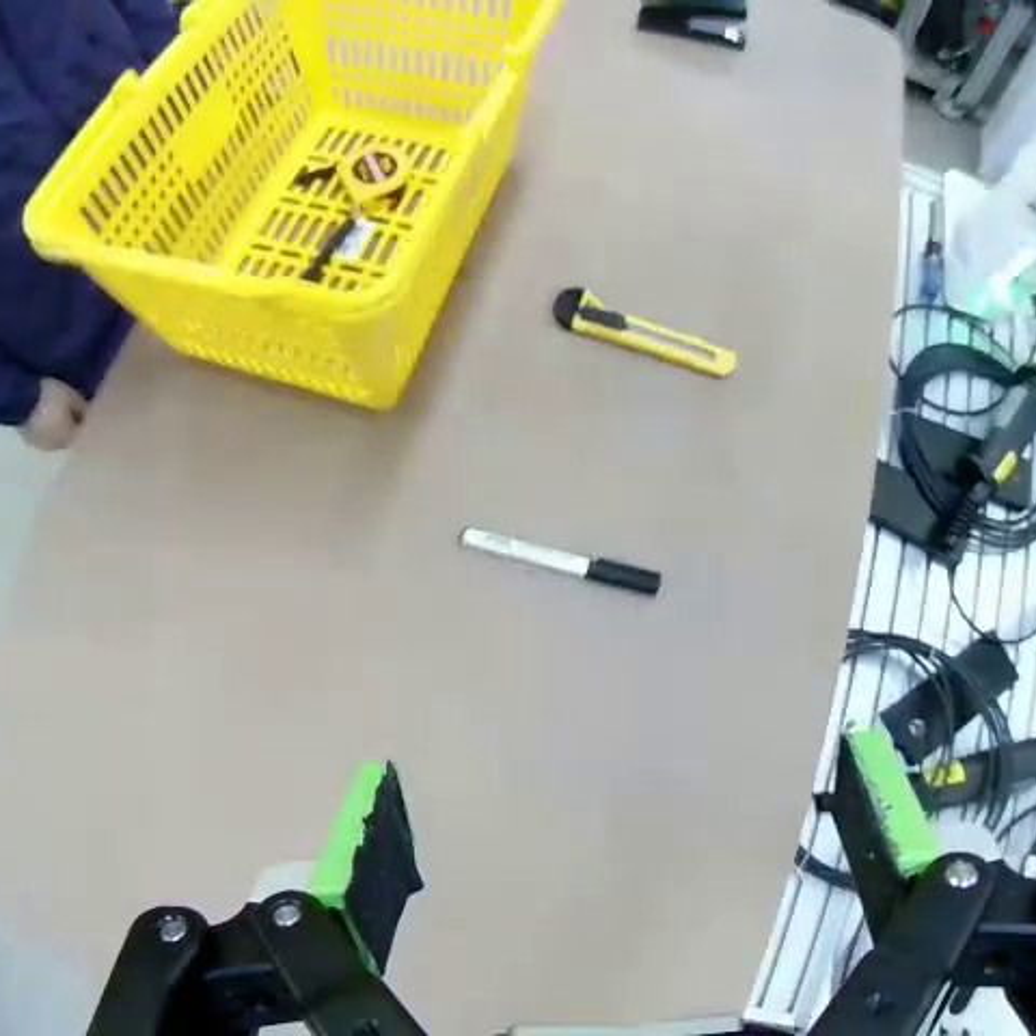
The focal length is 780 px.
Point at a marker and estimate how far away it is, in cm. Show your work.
Pixel: (596, 570)
Opposite edges: (460, 536), (659, 584)
Size in the image = sqrt((659 - 460)^2 + (584 - 536)^2) = 205 px
Actual size ≈ 13.7 cm
Depth = focal length * actual size / size in the image = 780 * 13.7 / 205 = 52.1 cm
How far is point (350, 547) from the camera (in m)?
0.52
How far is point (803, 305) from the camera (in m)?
0.61
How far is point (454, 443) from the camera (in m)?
0.55
